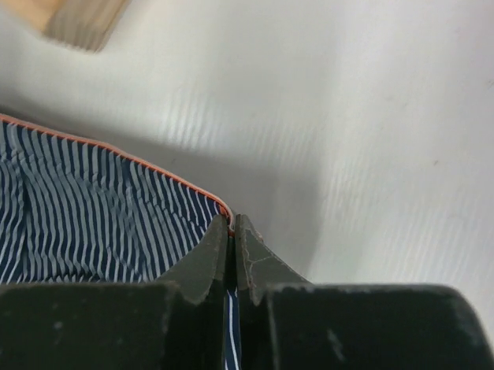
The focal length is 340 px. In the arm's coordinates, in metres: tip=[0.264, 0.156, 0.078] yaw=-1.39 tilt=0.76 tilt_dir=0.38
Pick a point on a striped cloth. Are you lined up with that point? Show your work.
Striped cloth: pixel (35, 206)
Going straight down, the gripper lands at: (253, 192)
Error right in the picture: about -0.159 m
Error up in the picture: about -0.016 m
Picture right, in the arm's axes = (cos(yaw), sin(yaw)) = (cos(-1.39), sin(-1.39)) = (0.180, -0.984)
Picture up, in the arm's axes = (-sin(yaw), cos(yaw)) = (0.984, 0.180)
Move = error right * picture right + error up * picture up = -0.159 * (0.180, -0.984) + (-0.016) * (0.984, 0.180) = (-0.044, 0.154) m
Goal = tip + move = (0.264, 0.156) + (-0.044, 0.154) = (0.220, 0.310) m
Length of the move = sqrt((-0.044)^2 + 0.154^2) = 0.160 m
Lined up (within 0.02 m)? 0.160 >= 0.02, so no
